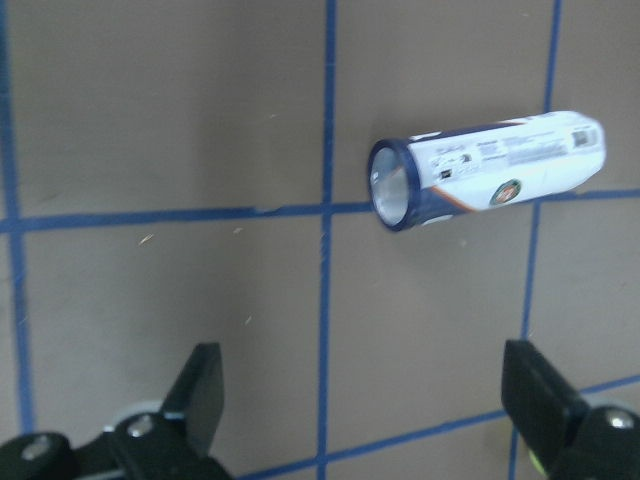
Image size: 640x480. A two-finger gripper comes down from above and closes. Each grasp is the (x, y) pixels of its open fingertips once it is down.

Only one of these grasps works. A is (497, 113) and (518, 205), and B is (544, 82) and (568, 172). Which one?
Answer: A

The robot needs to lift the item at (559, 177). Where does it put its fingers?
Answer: [[489, 112], [496, 213]]

